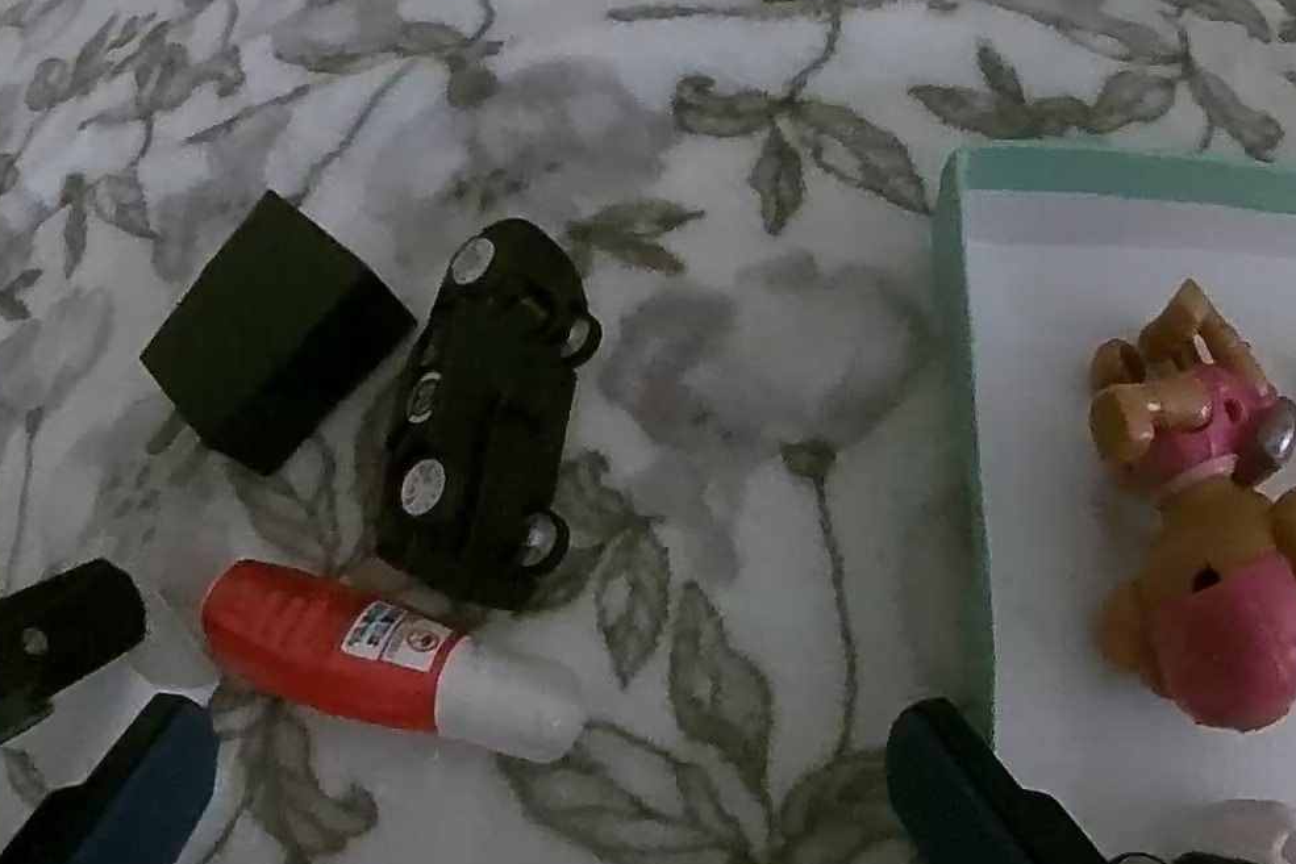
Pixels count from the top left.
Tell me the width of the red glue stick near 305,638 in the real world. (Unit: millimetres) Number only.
22
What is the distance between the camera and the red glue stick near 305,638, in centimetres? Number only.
14.3
